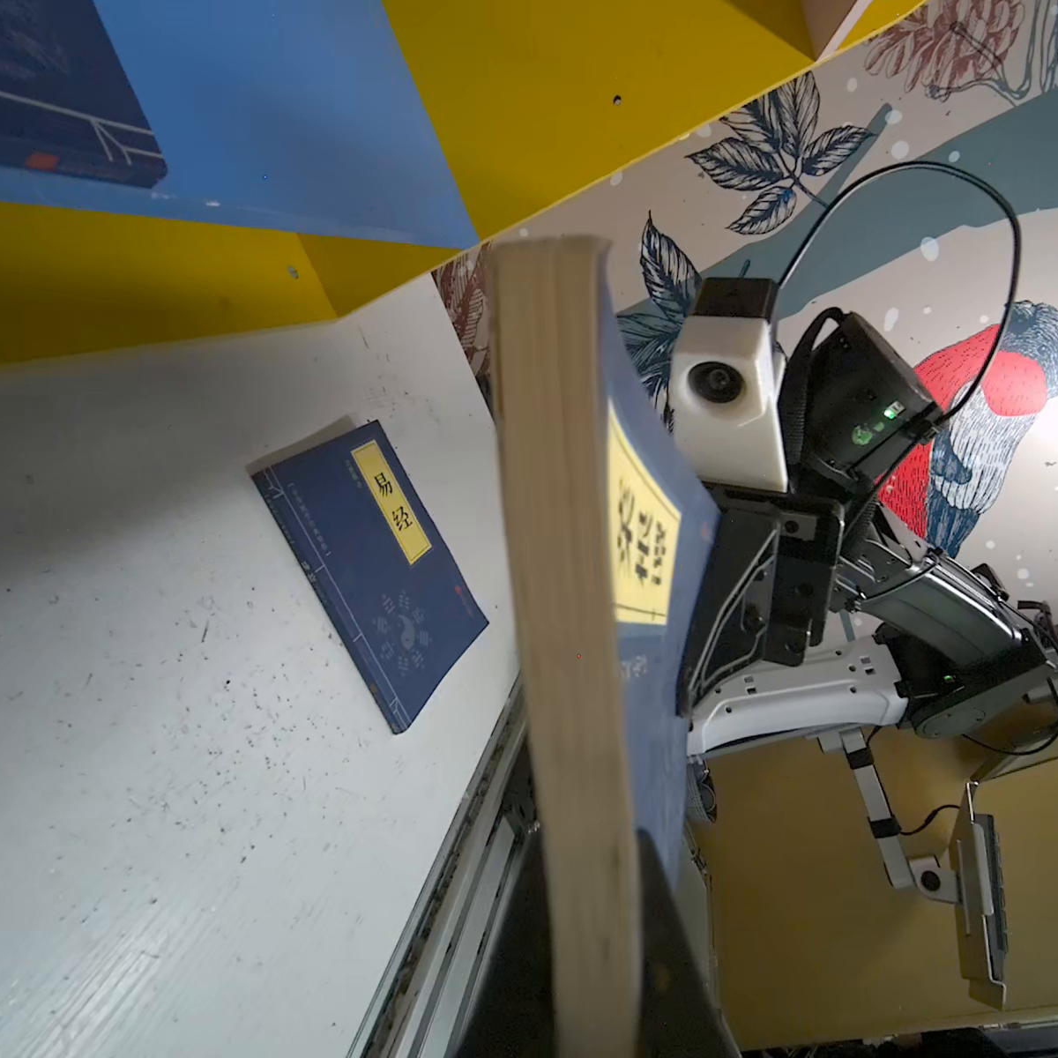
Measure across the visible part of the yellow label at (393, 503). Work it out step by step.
Real size ≈ 9.3 cm
Endpoints: (362, 445), (421, 556)
Apparent size = √((421 - 362)² + (556 - 445)²) = 126 px
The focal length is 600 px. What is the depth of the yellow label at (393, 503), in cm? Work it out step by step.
Distance from the camera = focal length × real size / apparent size = 600 × 9.3 / 126 = 44.3 cm
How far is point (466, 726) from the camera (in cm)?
49.5
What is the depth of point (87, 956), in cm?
21.3
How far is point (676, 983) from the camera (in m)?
0.064
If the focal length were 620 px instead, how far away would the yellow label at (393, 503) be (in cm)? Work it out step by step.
Distance from the camera = focal length × real size / apparent size = 620 × 9.3 / 126 = 45.8 cm
